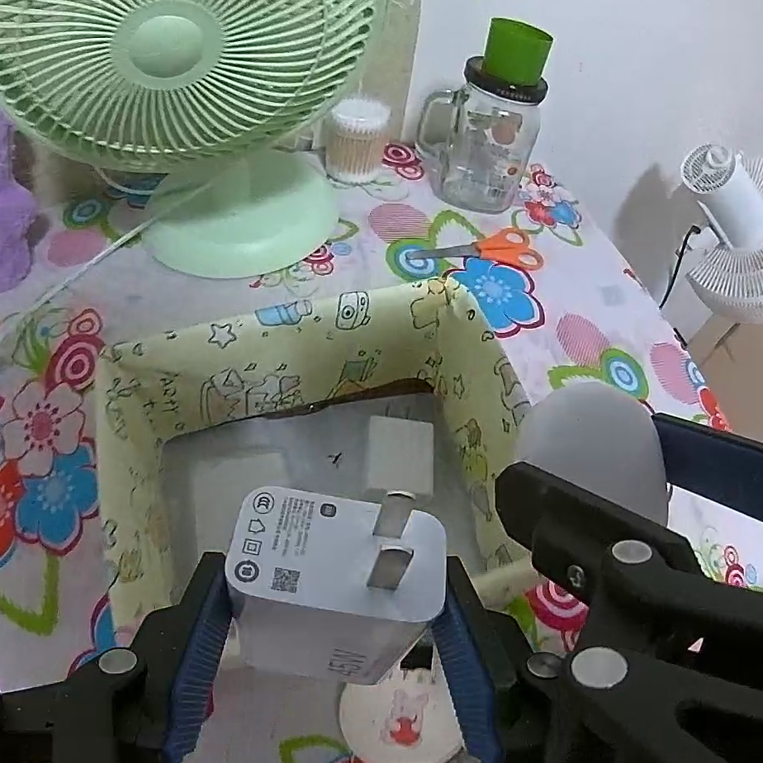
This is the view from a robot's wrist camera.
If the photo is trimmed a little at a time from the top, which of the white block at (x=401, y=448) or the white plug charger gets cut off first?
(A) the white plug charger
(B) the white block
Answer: (B)
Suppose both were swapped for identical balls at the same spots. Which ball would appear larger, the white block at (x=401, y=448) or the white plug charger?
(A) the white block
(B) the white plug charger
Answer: (B)
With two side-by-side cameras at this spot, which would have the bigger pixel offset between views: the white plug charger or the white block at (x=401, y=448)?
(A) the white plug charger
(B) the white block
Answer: (A)
